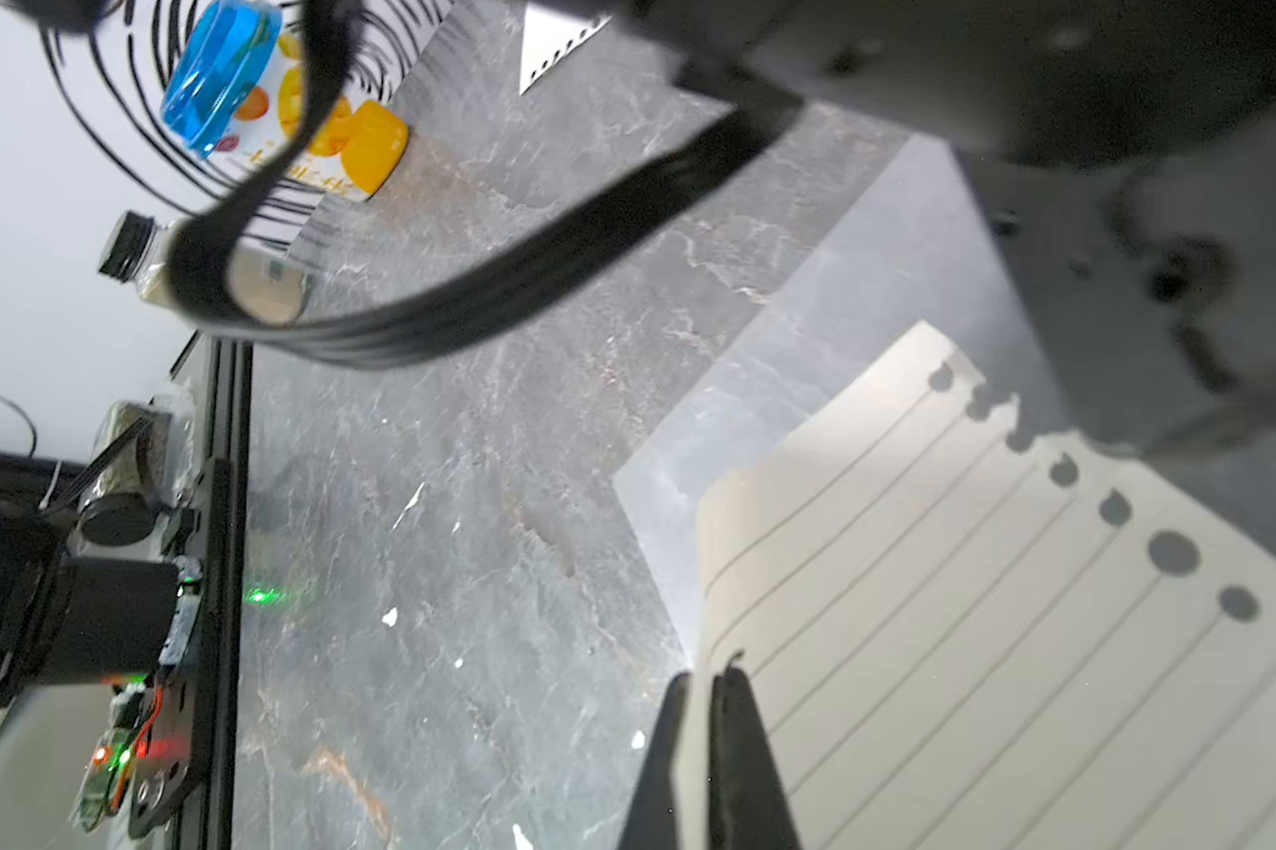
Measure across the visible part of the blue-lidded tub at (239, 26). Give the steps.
Actual size ≈ 8.4 cm
Opposite edges: (185, 140), (252, 1)
Apparent size = √((252 − 185)² + (140 − 1)²) = 154 px
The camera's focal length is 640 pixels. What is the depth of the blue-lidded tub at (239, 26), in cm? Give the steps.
Depth = focal length × actual size / apparent size = 640 × 8.4 / 154 = 34.9 cm
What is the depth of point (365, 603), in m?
0.290
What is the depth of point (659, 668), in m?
0.185
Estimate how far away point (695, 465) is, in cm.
20.0
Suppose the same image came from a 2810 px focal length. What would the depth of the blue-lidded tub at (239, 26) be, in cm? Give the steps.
Depth = focal length × actual size / apparent size = 2810 × 8.4 / 154 = 153.3 cm
